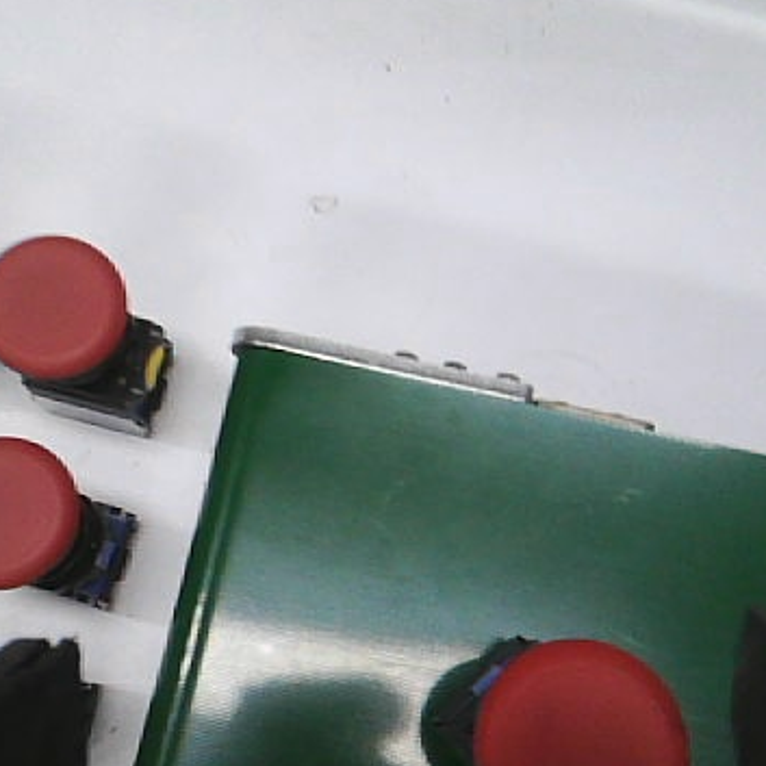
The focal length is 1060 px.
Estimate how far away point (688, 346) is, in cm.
35.4
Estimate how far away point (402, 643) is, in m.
0.262
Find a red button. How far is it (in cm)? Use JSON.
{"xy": [580, 745], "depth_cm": 17.9}
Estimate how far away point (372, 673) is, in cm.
26.0
